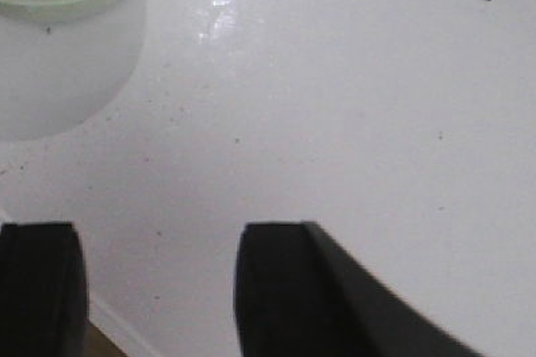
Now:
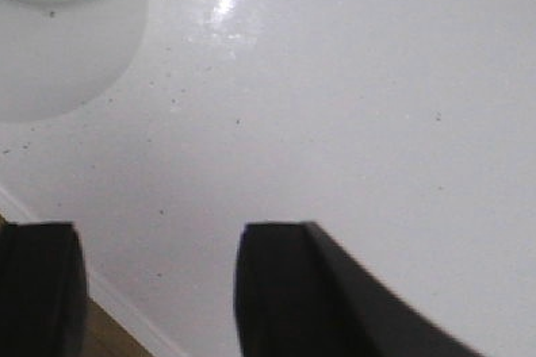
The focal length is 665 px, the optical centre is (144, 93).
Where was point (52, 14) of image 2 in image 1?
[48, 30]
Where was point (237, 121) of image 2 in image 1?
[236, 140]
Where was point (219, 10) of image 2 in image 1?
[219, 25]
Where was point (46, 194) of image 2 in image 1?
[44, 216]
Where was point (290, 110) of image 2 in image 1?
[289, 128]
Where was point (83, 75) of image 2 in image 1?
[80, 93]
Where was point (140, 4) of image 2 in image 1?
[138, 20]
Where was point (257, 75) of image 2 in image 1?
[257, 92]
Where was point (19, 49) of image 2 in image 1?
[16, 67]
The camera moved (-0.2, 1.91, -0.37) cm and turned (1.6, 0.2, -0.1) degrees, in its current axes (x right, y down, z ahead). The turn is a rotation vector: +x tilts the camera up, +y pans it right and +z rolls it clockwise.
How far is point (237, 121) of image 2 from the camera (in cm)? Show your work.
In image 1: (236, 140)
Lens distortion: small
Corrected for the turn = (236, 140) rotated by (-1.6, -0.2, 0.1) degrees = (234, 159)
Shift in y = 159 - 121 = 38 px
Pixels from centre = 159 - 93 = 66 px
Depth = (focal length · move down - pixels from centre · move ahead) / shift = (665 · 1.91 - 66 · (-0.37)) / 38 = (1270.15 - (-24.42)) / 38 = 1294.57 / 38 = 34.1 cm
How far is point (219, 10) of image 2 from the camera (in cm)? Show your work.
In image 1: (219, 25)
Lens distortion: small
Corrected for the turn = (219, 25) rotated by (-1.6, -0.2, 0.1) degrees = (217, 44)
Shift in y = 44 - 10 = 34 px
Pixels from centre = 44 - 93 = -49 px
Depth = (focal length · move down - pixels from centre · move ahead) / shift = (665 · 1.91 - (-49) · (-0.37)) / 34 = (1270.15 - 18.13) / 34 = 1252.02 / 34 = 36.8 cm
